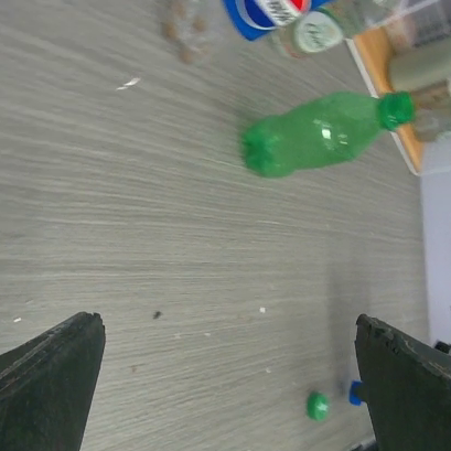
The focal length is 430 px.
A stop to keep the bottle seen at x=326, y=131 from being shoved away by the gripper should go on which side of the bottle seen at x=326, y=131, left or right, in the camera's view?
right
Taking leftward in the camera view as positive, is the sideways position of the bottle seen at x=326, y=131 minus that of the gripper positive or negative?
negative
